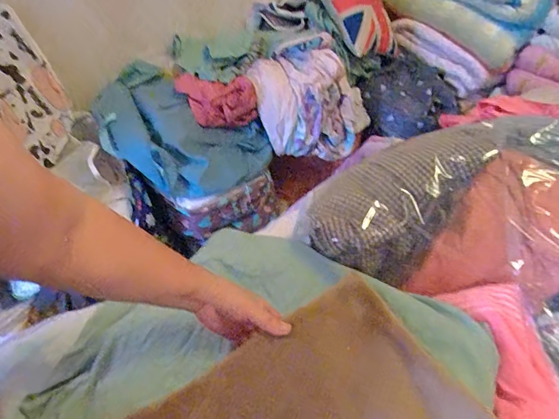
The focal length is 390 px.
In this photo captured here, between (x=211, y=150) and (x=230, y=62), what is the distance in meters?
0.343

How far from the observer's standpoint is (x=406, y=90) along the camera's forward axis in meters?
1.580

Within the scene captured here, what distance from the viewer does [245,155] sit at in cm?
127.2

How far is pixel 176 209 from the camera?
115.9cm

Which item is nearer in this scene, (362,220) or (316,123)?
(362,220)

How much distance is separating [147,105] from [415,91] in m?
1.044

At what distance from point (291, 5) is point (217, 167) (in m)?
0.751

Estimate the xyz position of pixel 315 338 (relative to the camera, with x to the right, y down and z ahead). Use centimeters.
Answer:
(4.1, 14.7, 44.7)

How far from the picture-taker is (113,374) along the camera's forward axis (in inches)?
21.24

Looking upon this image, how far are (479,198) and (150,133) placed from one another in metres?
0.874

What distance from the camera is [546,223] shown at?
0.542 meters

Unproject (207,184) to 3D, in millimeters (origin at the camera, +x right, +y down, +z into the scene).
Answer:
(-207, -73, 1137)

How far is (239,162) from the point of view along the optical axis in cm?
125.6

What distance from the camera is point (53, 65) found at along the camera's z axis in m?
1.157

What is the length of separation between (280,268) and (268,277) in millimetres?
22

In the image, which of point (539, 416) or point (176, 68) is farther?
point (176, 68)

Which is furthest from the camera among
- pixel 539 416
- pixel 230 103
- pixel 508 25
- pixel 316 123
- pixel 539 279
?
pixel 508 25

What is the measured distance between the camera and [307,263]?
22.95 inches

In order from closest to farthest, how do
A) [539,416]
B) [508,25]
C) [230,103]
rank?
1. [539,416]
2. [230,103]
3. [508,25]

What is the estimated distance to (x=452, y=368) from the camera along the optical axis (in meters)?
0.429

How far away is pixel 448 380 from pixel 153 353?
37.7cm

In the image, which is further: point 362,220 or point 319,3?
point 319,3

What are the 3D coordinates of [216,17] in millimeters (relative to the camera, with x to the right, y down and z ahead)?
(-225, -685, 1405)
